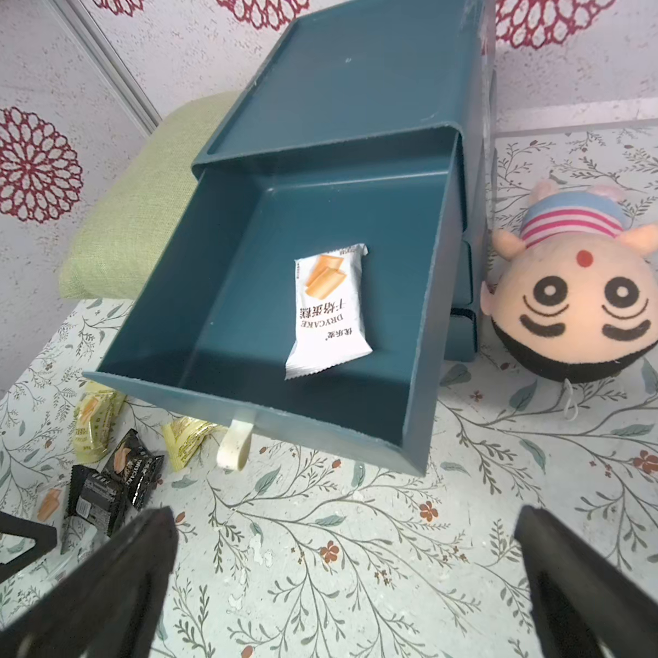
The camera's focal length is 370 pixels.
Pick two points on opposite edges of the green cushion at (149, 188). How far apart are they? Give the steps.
Actual size ≈ 33.2 cm
Opposite edges: (89, 298), (200, 98)
Apparent size = √((200 - 89)² + (298 - 98)²) = 229 px
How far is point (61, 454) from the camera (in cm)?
47.4
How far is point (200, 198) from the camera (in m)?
0.267
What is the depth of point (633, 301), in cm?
25.1
